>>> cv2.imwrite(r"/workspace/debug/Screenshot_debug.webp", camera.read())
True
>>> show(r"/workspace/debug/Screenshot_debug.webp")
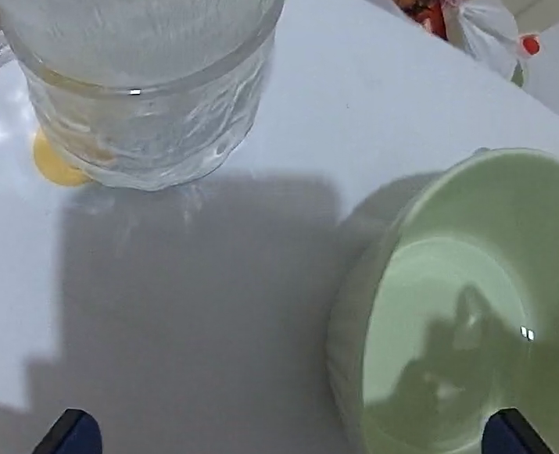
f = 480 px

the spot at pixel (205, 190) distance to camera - 16.2 centimetres
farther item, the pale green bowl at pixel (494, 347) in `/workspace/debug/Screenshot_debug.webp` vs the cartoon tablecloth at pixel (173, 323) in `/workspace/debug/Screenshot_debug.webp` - the pale green bowl
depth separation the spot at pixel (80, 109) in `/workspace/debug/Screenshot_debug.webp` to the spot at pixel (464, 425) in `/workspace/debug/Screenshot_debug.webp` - 6.7 centimetres
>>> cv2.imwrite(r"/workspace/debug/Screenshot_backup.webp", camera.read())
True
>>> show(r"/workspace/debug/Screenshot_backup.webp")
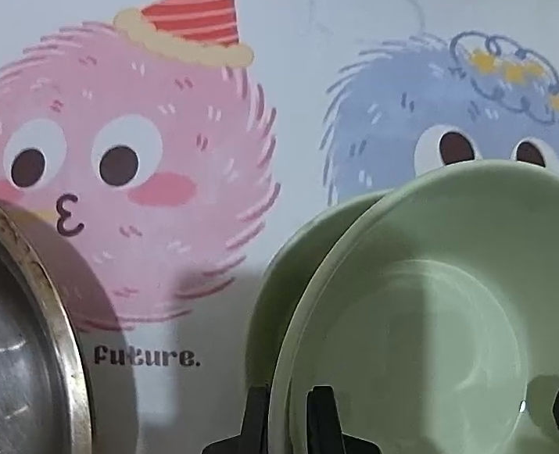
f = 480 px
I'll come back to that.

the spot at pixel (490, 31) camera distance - 24.9 centimetres
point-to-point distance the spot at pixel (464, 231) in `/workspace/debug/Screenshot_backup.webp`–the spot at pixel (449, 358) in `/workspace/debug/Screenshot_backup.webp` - 4.3 centimetres
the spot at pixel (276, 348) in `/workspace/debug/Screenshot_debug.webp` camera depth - 16.0 centimetres
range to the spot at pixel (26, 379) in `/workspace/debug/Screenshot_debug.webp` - 13.9 centimetres
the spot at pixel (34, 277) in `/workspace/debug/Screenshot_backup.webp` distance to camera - 14.4 centimetres
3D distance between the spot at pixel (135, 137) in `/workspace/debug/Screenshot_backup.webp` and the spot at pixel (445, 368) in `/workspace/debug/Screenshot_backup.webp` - 16.4 centimetres
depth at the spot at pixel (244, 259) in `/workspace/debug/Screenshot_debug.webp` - 16.2 centimetres
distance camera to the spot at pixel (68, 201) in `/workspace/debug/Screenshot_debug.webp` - 15.1 centimetres
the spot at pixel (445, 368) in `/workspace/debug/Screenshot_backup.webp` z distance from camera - 14.8 centimetres
